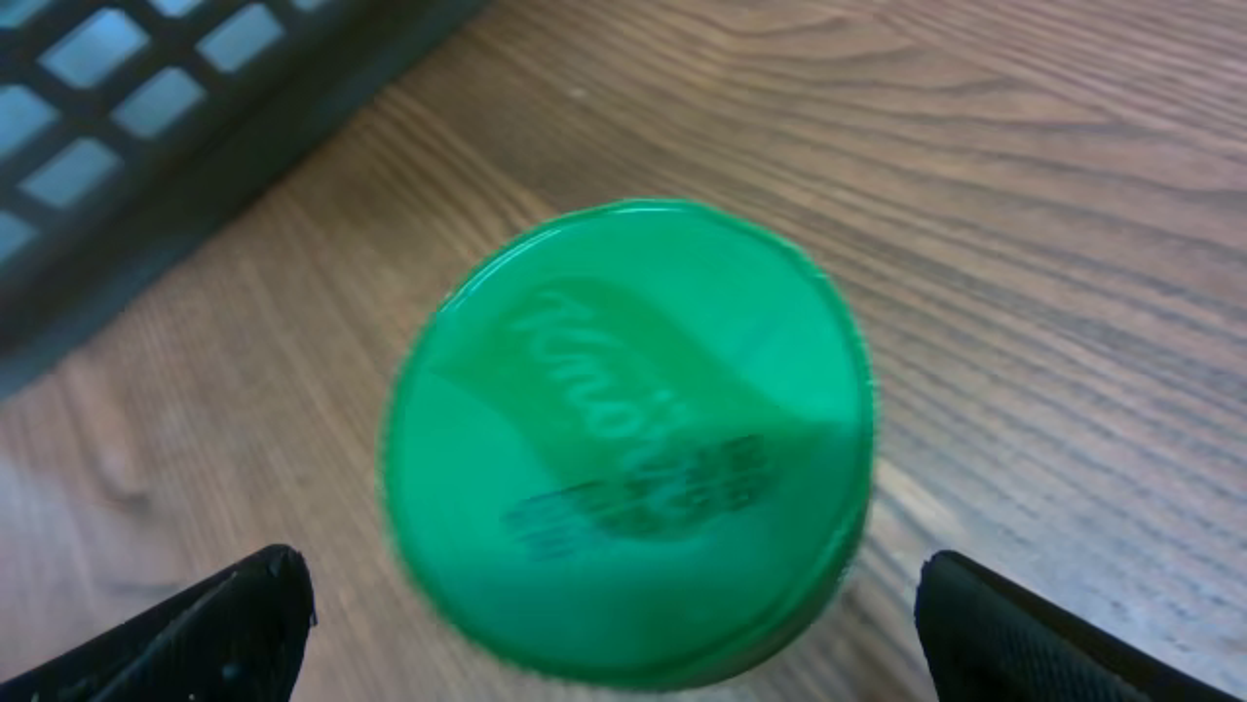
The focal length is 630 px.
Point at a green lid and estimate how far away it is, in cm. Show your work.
Location: (630, 431)
Opposite edges: (395, 393), (869, 488)
Span in the image = sqrt((869 - 395)^2 + (488 - 393)^2) = 483 px
Physical span ≈ 6.4 cm
Depth = focal length * physical span / span in the image = 630 * 6.4 / 483 = 8.3 cm
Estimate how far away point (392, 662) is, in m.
0.159
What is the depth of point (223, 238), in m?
0.262
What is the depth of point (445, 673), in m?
0.154
